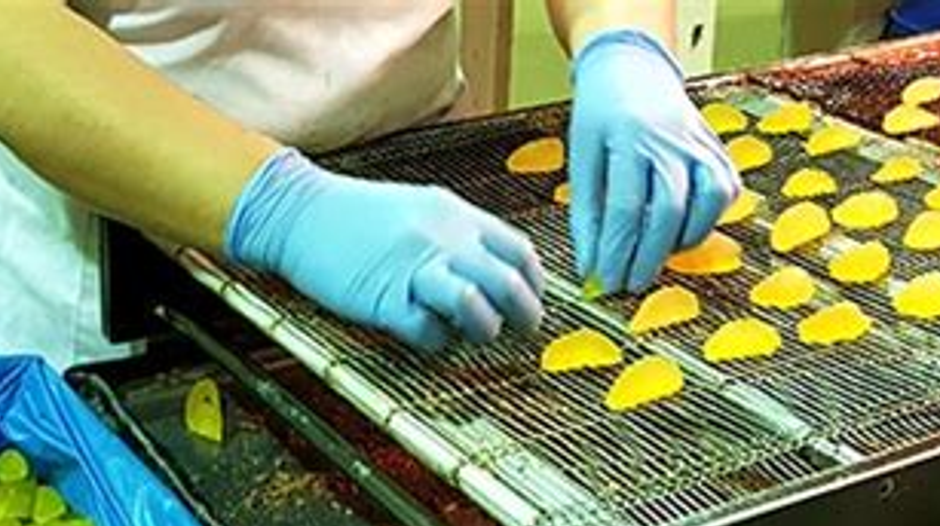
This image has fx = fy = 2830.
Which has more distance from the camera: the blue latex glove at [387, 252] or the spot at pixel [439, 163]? The spot at pixel [439, 163].
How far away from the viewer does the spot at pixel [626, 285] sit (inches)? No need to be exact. 60 in.
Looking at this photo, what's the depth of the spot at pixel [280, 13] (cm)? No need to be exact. 171 cm.
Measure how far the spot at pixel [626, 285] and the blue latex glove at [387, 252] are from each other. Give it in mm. 153 mm.
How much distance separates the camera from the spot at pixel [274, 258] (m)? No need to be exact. 1.50 m.
